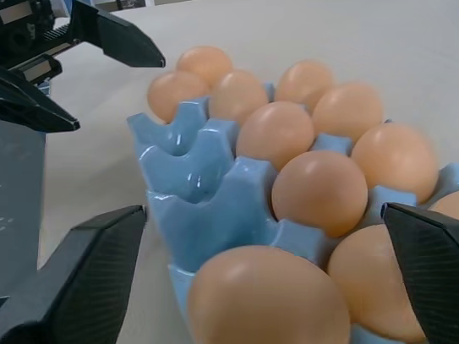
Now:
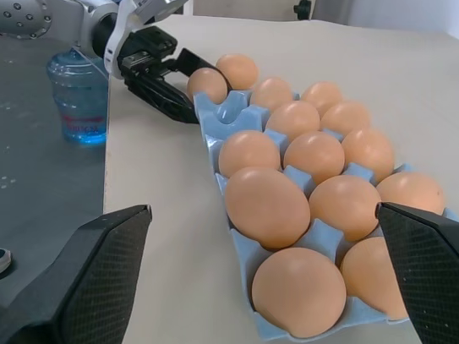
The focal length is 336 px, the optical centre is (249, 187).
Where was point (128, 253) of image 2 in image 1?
on the gripper
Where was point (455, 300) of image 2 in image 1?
on the gripper
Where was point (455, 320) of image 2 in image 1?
on the gripper
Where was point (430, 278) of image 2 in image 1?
on the gripper
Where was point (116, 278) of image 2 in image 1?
on the gripper
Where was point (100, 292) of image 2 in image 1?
on the gripper
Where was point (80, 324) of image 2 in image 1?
on the gripper
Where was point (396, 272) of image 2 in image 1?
on the gripper
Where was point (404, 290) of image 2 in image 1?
on the gripper
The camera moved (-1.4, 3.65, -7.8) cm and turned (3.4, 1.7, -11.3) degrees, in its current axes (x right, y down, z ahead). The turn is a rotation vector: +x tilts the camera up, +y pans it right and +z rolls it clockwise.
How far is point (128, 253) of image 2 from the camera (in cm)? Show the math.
Match in image 1: it moves with the camera, so can't triangulate
Depth ≈ 8.3 cm
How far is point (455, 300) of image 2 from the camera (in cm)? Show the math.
Match in image 1: it moves with the camera, so can't triangulate
Depth ≈ 6.7 cm
